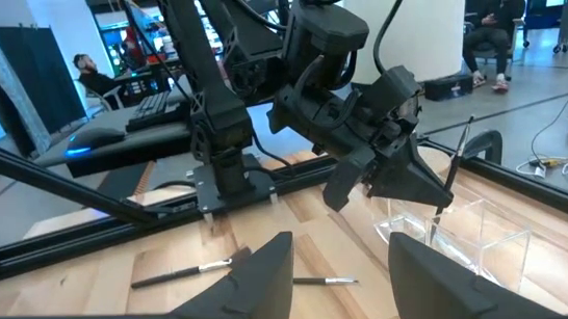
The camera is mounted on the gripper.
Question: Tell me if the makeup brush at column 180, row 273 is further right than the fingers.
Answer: no

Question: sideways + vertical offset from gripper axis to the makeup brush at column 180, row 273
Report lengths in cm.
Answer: left: 17.3 / down: 18.7

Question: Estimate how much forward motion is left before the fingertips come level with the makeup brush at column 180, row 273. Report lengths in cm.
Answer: 25.5

